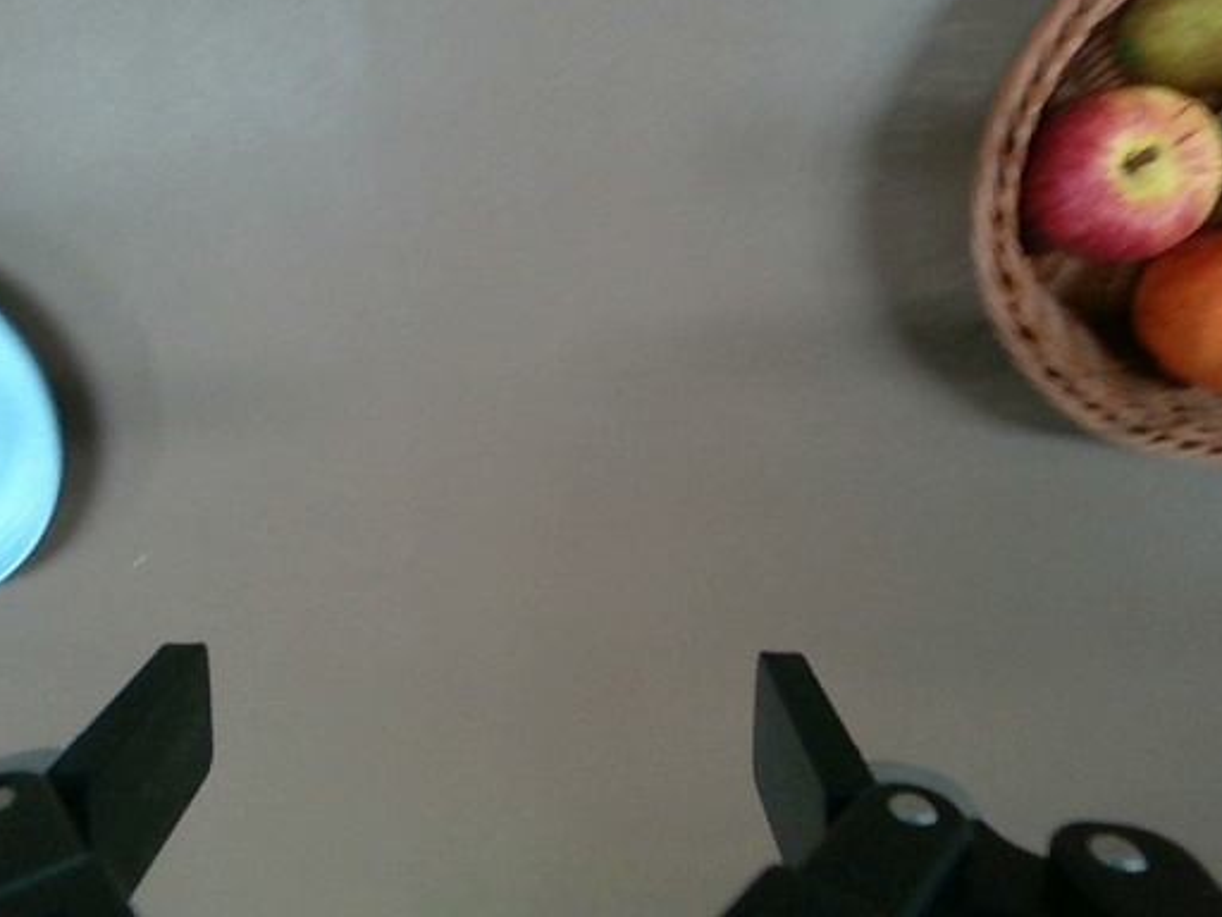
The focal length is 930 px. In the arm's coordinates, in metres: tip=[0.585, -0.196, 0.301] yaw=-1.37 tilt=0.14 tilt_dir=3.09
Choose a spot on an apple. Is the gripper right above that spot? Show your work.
Apple: at (1125, 170)
Spot straight below the gripper: (543, 341)
Offset right in the picture ≈ 0.233 m
Offset up in the picture ≈ 0.083 m
Picture right, in the arm's axes = (cos(yaw), sin(yaw)) = (cos(-1.37), sin(-1.37)) = (0.199, -0.980)
Picture up, in the arm's axes = (-sin(yaw), cos(yaw)) = (0.980, 0.199)
Move = offset right × picture right + offset up × picture up = 0.233 × (0.199, -0.980) + 0.083 × (0.980, 0.199) = (0.128, -0.212) m
New position = tip + move = (0.585, -0.196) + (0.128, -0.212) = (0.713, -0.408) m
Distance to move = √(0.128² + (-0.212)²) = 0.248 m
Lined up (within 0.02 m)? 0.248 ≥ 0.02, so no
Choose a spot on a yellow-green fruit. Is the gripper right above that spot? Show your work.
Yellow-green fruit: at (1199, 27)
Spot straight below the gripper: (543, 341)
Offset right in the picture ≈ 0.259 m
Offset up in the picture ≈ 0.137 m
Picture right, in the arm's axes = (cos(yaw), sin(yaw)) = (cos(-1.37), sin(-1.37)) = (0.199, -0.980)
Picture up, in the arm's axes = (-sin(yaw), cos(yaw)) = (0.980, 0.199)
Move = offset right × picture right + offset up × picture up = 0.259 × (0.199, -0.980) + 0.137 × (0.980, 0.199) = (0.186, -0.227) m
New position = tip + move = (0.585, -0.196) + (0.186, -0.227) = (0.771, -0.423) m
Distance to move = √(0.186² + (-0.227)²) = 0.293 m
Lined up (within 0.02 m)? 0.293 ≥ 0.02, so no
